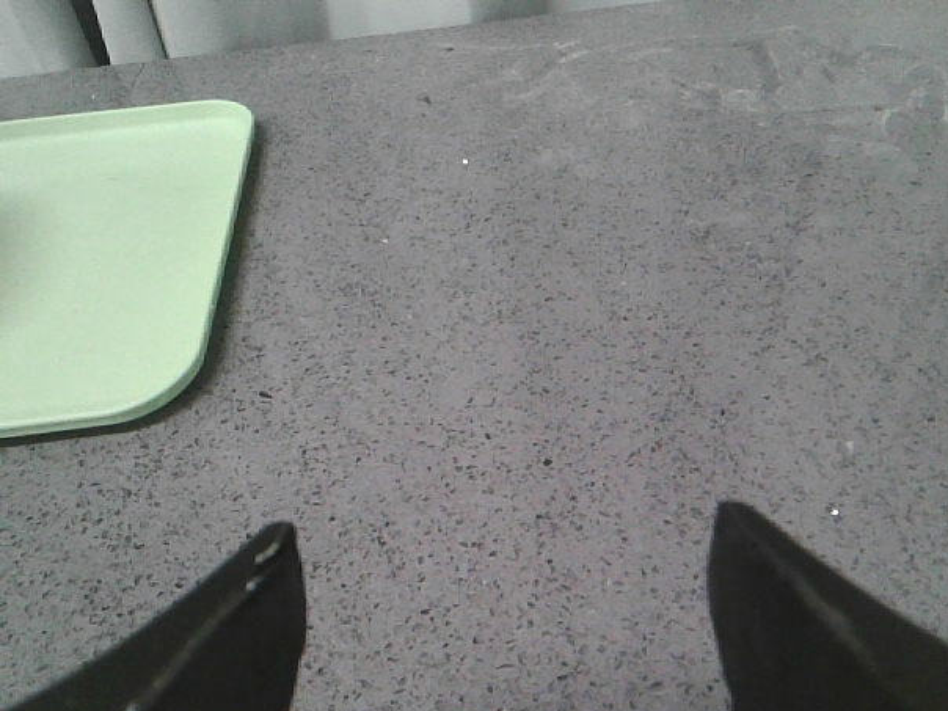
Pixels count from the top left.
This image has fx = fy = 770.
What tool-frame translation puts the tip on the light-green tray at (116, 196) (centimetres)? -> 22.1 cm to the left; 0.2 cm up; 34.5 cm forward
